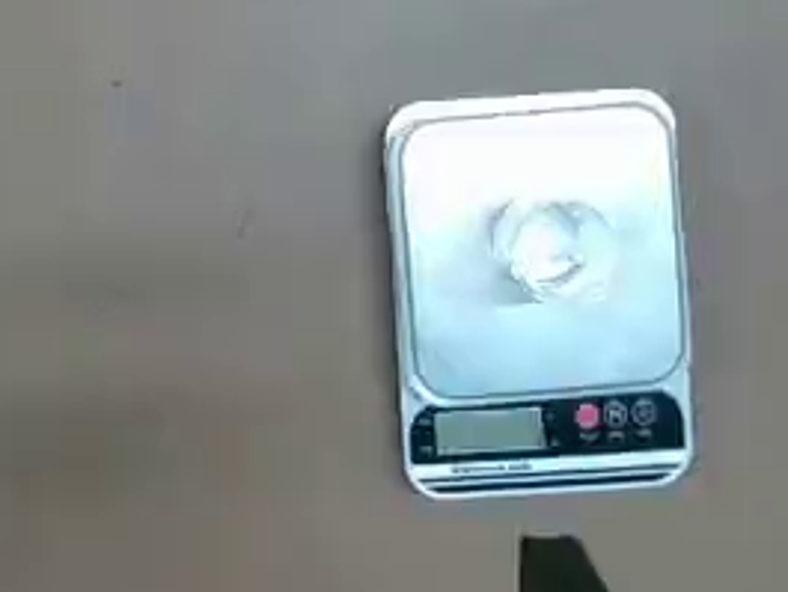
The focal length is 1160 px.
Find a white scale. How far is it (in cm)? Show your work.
Pixel: (542, 352)
Edges: (528, 98), (552, 490)
Span in the image = √((552 − 528)² + (490 − 98)²) = 393 px
True span ≈ 20.1 cm
Distance = focal length × true span ÷ span in the image = 1160 × 20.1 ÷ 393 = 59.3 cm
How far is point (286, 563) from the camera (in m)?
0.607
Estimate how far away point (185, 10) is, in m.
0.605
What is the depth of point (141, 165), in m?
0.607
